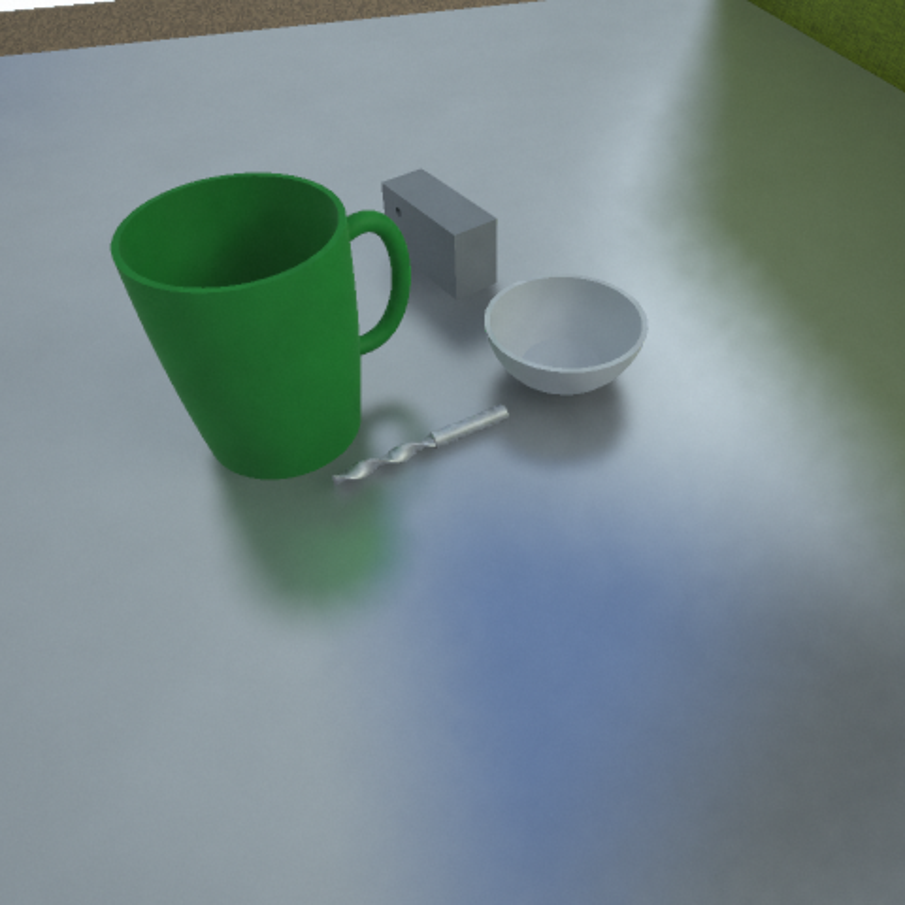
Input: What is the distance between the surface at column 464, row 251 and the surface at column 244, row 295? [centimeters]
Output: 19.0 cm
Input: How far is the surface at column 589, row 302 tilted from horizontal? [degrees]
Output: 67°
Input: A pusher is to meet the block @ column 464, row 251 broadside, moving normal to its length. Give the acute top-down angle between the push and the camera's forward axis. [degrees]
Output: 55°
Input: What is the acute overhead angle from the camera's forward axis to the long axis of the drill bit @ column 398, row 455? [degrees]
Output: 64°
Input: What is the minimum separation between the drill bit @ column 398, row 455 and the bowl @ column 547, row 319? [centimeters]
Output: 1.5 cm
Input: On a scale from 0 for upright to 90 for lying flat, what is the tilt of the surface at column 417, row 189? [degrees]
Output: 90°
